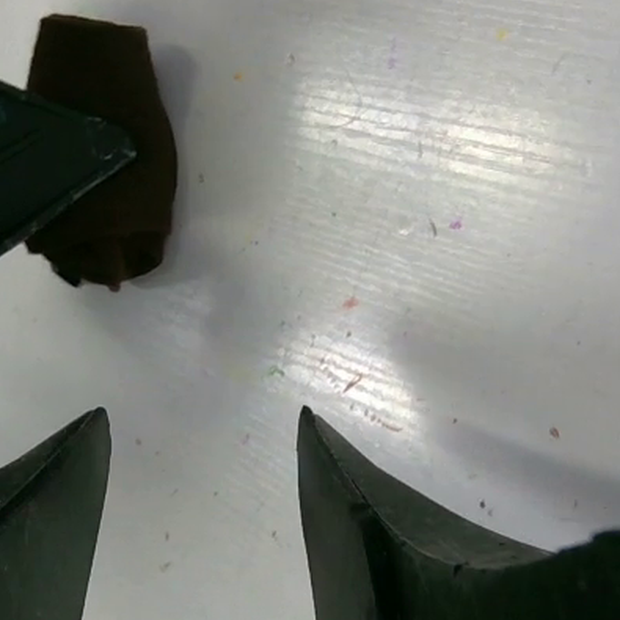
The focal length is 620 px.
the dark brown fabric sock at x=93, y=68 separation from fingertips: 0.141 metres
